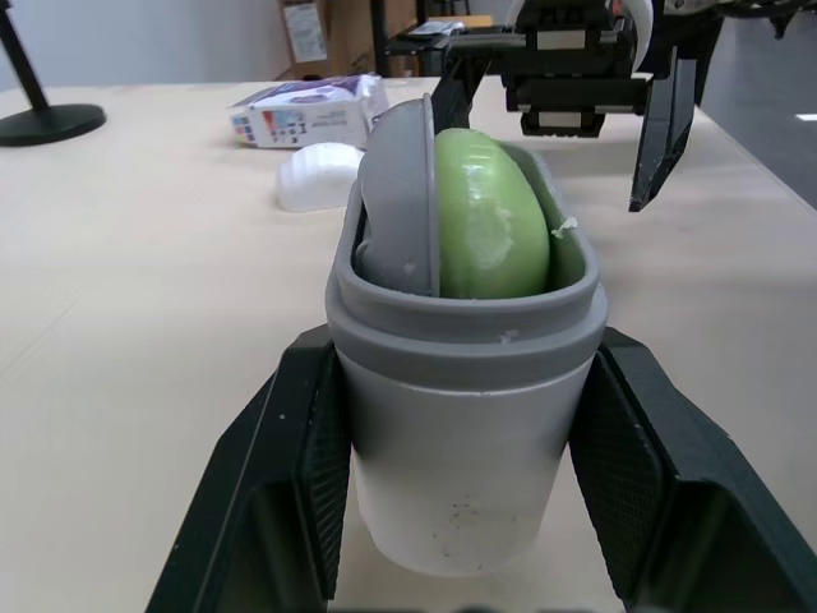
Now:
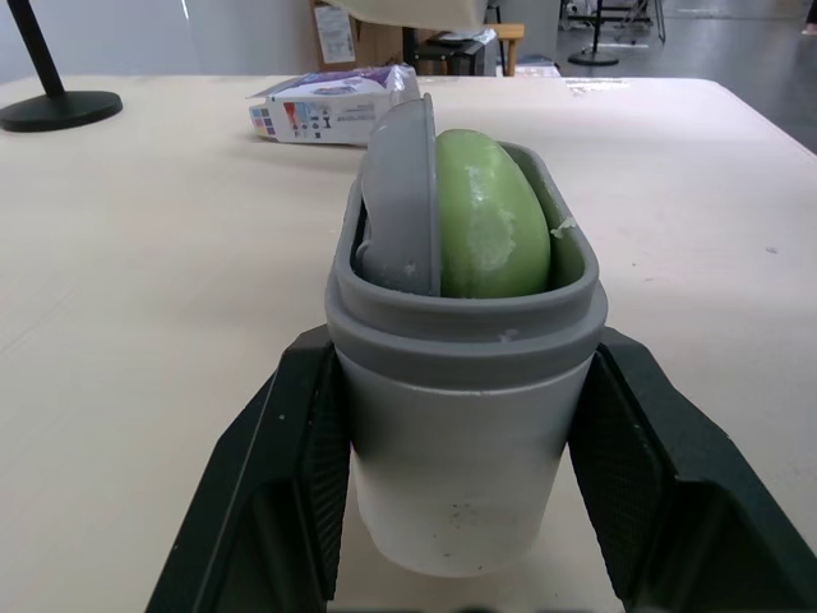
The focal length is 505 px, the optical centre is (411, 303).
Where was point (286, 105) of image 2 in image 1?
[265, 113]
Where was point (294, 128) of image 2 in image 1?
[272, 134]
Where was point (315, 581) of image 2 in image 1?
on the gripper
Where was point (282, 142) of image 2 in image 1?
[262, 148]
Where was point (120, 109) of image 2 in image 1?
[104, 121]
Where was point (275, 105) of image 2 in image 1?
[254, 113]
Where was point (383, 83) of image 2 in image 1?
[353, 91]
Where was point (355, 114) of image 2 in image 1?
[329, 120]
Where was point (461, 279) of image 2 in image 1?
moved
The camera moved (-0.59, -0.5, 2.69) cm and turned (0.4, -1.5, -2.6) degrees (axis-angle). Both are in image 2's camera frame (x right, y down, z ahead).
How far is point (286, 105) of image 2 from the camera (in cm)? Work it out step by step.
In image 1: (265, 113)
Lens distortion: small
With the camera's turn undone = (265, 113) rotated by (-0.4, 1.5, 2.6) degrees = (288, 112)
Disparity in y = 112 - 105 = 7 px, too small to triangulate
Depth by eye ≈ 35.5 cm
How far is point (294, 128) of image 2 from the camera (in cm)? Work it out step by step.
In image 1: (272, 134)
Lens distortion: small
With the camera's turn undone = (272, 134) rotated by (-0.4, 1.5, 2.6) degrees = (294, 133)
Disparity in y = 133 - 128 = 5 px, too small to triangulate
Depth by eye ≈ 36.6 cm
